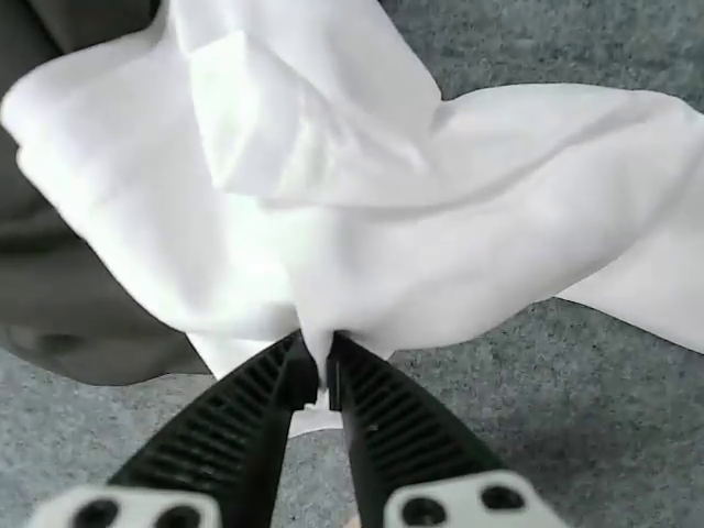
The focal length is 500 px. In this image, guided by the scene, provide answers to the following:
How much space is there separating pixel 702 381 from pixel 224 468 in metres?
0.228

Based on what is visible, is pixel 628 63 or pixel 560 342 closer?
pixel 628 63

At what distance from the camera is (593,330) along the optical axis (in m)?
0.218

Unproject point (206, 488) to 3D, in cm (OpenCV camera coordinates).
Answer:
(-2.2, 3.7, 8.0)

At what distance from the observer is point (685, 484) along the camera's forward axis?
0.238 meters

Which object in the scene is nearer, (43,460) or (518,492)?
(518,492)

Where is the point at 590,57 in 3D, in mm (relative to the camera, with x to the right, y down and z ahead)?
(93, -75, 188)

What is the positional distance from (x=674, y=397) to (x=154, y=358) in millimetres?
229

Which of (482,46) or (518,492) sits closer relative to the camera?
(518,492)

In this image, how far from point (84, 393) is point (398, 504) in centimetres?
20.8

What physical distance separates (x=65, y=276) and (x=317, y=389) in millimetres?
111

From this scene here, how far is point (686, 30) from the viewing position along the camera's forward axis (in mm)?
184

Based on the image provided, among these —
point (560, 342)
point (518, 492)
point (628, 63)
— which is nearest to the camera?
point (518, 492)

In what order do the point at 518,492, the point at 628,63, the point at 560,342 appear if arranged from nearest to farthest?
the point at 518,492, the point at 628,63, the point at 560,342

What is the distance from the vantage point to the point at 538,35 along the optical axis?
186mm

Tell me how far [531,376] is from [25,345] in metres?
0.214

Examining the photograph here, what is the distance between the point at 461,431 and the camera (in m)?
0.092

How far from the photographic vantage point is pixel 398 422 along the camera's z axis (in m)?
0.096

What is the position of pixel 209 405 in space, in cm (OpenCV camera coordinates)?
(-2.6, 2.9, 9.9)

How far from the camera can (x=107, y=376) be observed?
0.211 meters

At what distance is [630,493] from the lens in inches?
9.47

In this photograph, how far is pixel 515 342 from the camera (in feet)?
0.724

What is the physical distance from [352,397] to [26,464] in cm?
22.6
